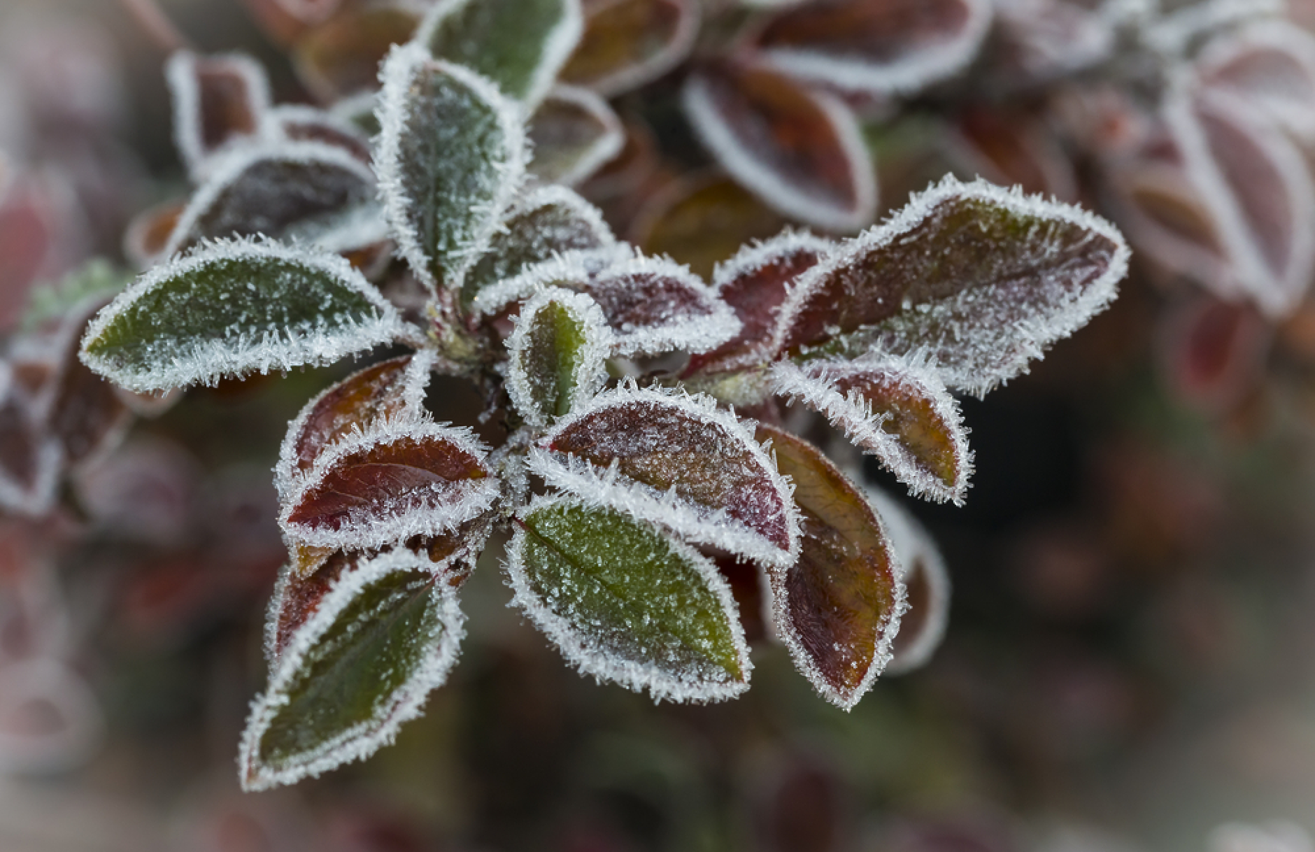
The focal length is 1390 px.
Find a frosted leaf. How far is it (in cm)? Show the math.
Location: (959, 283)
Opposite edges: (780, 317), (1127, 254)
Apparent size = sqrt((1127 - 780)^2 + (317 - 254)^2) = 353 px
Real size ≈ 2.2 cm
Depth = focal length * real size / apparent size = 1390 * 2.2 / 353 = 8.7 cm
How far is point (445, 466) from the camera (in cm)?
8.2
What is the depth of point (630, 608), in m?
0.080
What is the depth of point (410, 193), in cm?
8.9
